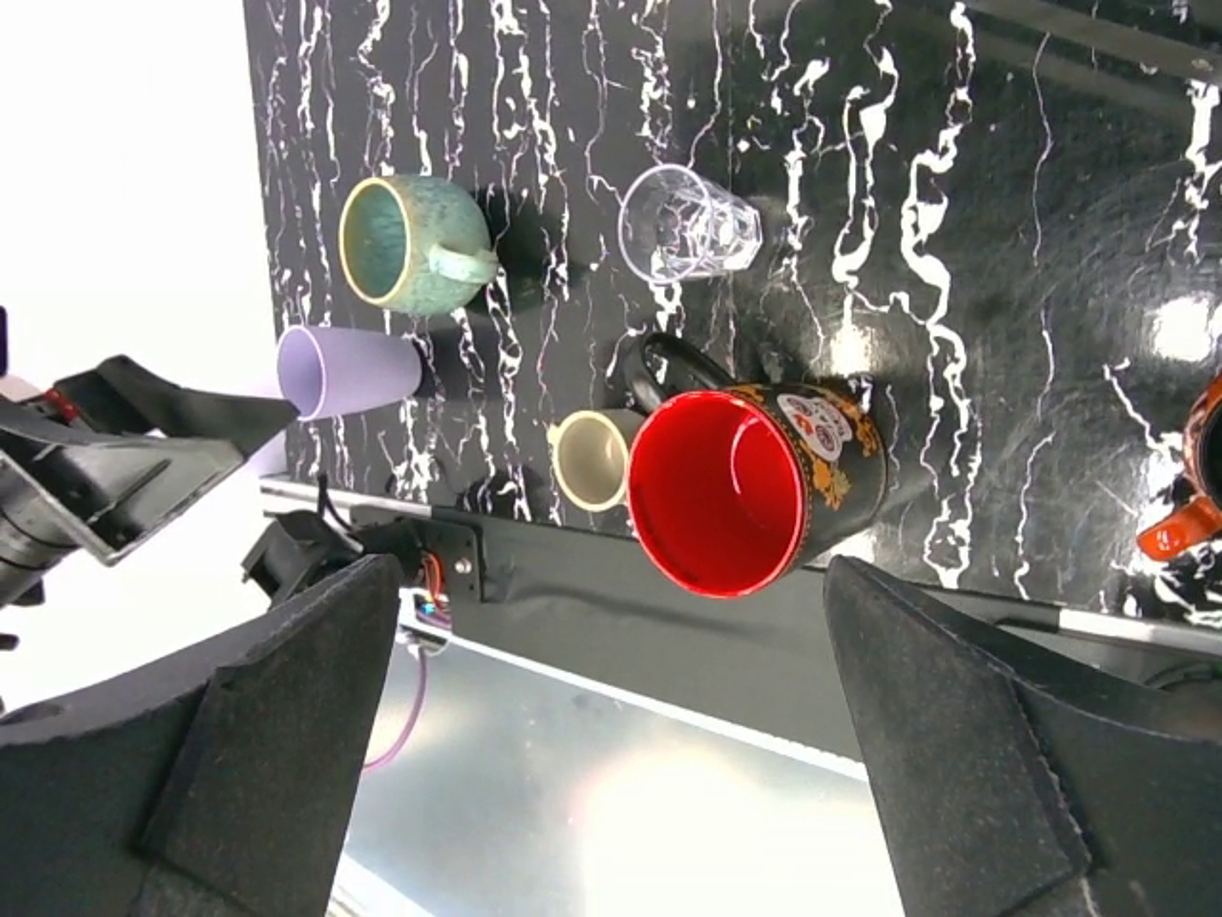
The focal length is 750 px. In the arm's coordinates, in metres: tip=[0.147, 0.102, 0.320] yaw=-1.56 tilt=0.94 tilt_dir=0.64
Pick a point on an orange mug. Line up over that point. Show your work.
Orange mug: pixel (1194, 524)
Spot straight below the gripper: (994, 427)
Gap right in the image: about 0.088 m
Gap up in the image: about -0.028 m
Image right, in the arm's axes = (cos(yaw), sin(yaw)) = (cos(-1.56), sin(-1.56)) = (0.011, -1.000)
Image up, in the arm's axes = (-sin(yaw), cos(yaw)) = (1.000, 0.011)
Move = gap right * image right + gap up * image up = 0.088 * (0.011, -1.000) + (-0.028) * (1.000, 0.011) = (-0.027, -0.088) m
Goal = tip + move = (0.147, 0.102) + (-0.027, -0.088) = (0.120, 0.014) m
Distance to move = sqrt((-0.027)^2 + (-0.088)^2) = 0.092 m
Lined up before moving (within 0.02 m)? 0.092 >= 0.02, so no
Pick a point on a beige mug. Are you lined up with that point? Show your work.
Beige mug: pixel (592, 440)
Spot straight below the gripper: (994, 427)
Gap right in the image: about -0.252 m
Gap up in the image: about -0.020 m
Image right, in the arm's axes = (cos(yaw), sin(yaw)) = (cos(-1.56), sin(-1.56)) = (0.011, -1.000)
Image up, in the arm's axes = (-sin(yaw), cos(yaw)) = (1.000, 0.011)
Move = gap right * image right + gap up * image up = -0.252 * (0.011, -1.000) + (-0.020) * (1.000, 0.011) = (-0.023, 0.252) m
Goal = tip + move = (0.147, 0.102) + (-0.023, 0.252) = (0.124, 0.354) m
Distance to move = sqrt((-0.023)^2 + 0.252^2) = 0.253 m
Lined up (within 0.02 m)? 0.253 >= 0.02, so no
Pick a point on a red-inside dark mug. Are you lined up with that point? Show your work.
Red-inside dark mug: pixel (749, 476)
Spot straight below the gripper: (994, 427)
Gap right in the image: about -0.124 m
Gap up in the image: about -0.033 m
Image right, in the arm's axes = (cos(yaw), sin(yaw)) = (cos(-1.56), sin(-1.56)) = (0.011, -1.000)
Image up, in the arm's axes = (-sin(yaw), cos(yaw)) = (1.000, 0.011)
Move = gap right * image right + gap up * image up = -0.124 * (0.011, -1.000) + (-0.033) * (1.000, 0.011) = (-0.034, 0.124) m
Goal = tip + move = (0.147, 0.102) + (-0.034, 0.124) = (0.113, 0.226) m
Distance to move = sqrt((-0.034)^2 + 0.124^2) = 0.129 m
Lined up (within 0.02 m)? 0.129 >= 0.02, so no
